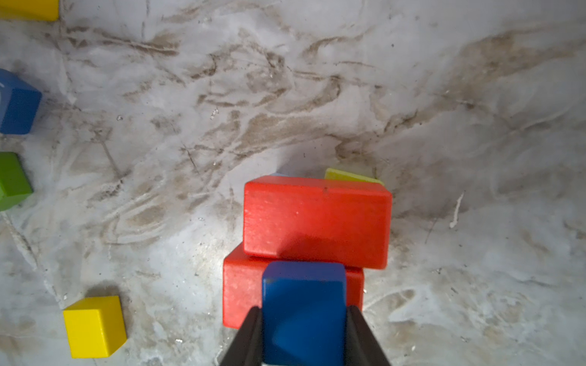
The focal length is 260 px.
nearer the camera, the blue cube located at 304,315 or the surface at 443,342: The blue cube located at 304,315.
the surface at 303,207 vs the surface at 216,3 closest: The surface at 303,207.
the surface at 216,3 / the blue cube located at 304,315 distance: 15.7 centimeters.
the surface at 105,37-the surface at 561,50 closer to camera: The surface at 561,50.
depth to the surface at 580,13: 11.2 centimeters.
